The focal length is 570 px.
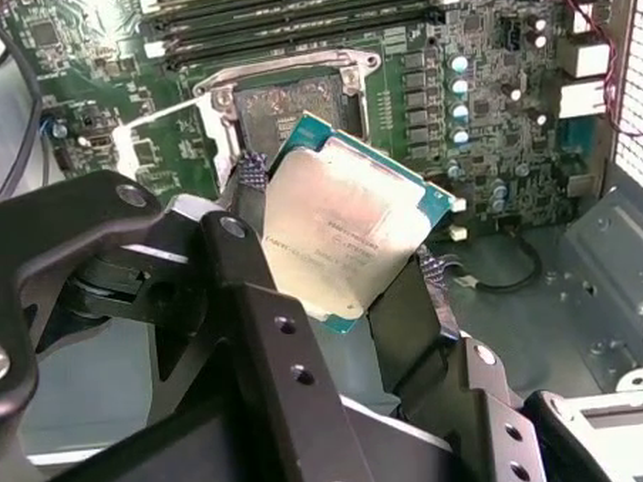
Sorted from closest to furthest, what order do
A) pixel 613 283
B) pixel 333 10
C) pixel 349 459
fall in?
1. pixel 349 459
2. pixel 613 283
3. pixel 333 10

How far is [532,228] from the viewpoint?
1.194 ft

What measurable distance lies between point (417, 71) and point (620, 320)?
0.525 ft

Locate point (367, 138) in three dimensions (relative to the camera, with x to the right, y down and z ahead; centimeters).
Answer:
(2.6, -5.7, 32.5)

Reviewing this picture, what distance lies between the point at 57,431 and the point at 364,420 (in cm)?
23.0

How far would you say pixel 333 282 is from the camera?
0.505 ft

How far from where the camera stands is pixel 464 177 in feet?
1.13

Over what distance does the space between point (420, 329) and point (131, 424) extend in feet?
0.59

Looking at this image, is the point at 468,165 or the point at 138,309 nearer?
the point at 138,309

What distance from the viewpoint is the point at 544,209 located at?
0.36 m

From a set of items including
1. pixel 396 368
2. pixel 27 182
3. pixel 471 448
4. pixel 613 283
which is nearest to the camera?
pixel 471 448

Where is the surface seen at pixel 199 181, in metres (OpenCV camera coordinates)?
(-0.074, -0.036, 0.342)

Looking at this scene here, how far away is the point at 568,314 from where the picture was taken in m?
0.29

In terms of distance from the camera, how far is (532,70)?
314 mm

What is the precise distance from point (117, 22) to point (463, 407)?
275mm

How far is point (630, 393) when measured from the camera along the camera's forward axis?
23.4cm

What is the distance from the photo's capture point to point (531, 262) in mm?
336

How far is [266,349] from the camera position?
78 mm

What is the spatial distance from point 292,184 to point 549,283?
224 millimetres

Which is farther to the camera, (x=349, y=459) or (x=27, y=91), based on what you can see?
(x=27, y=91)

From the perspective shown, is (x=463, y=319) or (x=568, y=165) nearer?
(x=463, y=319)

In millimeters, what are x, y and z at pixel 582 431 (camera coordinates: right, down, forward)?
(50, 36, 108)

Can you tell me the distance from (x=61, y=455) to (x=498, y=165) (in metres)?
0.28
